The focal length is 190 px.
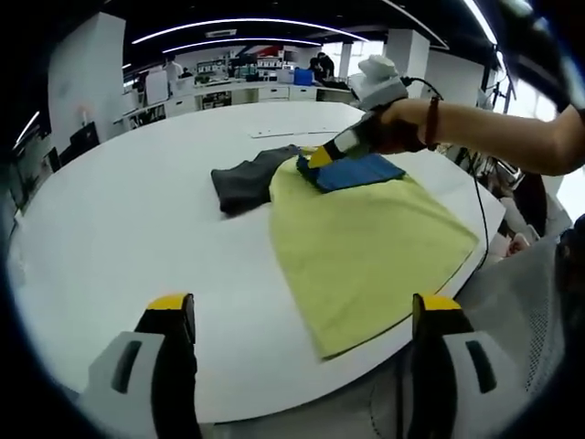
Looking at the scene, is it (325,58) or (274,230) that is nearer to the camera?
(274,230)

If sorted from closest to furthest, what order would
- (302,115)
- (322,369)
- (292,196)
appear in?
(322,369) → (292,196) → (302,115)

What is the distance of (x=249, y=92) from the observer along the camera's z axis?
2301 mm

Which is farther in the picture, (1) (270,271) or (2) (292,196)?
(2) (292,196)

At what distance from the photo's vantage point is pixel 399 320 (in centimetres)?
17.8

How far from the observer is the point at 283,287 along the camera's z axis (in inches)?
8.09

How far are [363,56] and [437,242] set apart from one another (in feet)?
20.001

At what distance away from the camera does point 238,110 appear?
2.626 ft

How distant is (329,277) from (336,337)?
0.072 m

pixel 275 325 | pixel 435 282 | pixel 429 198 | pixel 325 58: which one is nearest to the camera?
pixel 275 325

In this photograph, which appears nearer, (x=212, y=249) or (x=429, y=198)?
(x=212, y=249)

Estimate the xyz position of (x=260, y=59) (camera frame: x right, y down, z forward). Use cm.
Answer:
(-122.8, -464.6, 426.1)

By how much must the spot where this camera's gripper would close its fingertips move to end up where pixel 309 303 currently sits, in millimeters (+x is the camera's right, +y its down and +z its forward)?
(11, 43, 69)

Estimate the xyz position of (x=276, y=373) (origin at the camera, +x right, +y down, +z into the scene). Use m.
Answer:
(-0.023, 0.147, 0.135)

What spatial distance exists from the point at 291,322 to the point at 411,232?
23.4cm

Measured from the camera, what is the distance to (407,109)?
6.99 inches

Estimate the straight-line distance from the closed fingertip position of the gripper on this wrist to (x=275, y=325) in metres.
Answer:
0.080

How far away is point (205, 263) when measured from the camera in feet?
0.705

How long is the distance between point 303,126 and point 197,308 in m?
0.626

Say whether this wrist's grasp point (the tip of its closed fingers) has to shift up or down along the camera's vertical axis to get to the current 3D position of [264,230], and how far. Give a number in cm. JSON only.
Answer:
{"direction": "up", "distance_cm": 3.1}

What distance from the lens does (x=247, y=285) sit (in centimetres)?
20.2

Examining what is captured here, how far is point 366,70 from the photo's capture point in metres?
0.183

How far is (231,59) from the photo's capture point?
411.9 centimetres

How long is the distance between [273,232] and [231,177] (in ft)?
0.451

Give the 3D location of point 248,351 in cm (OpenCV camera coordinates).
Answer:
(-5.1, 13.1, 14.8)

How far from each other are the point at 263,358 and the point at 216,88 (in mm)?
2893

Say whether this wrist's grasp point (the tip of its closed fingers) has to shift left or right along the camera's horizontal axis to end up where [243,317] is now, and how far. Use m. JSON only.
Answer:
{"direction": "left", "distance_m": 0.057}
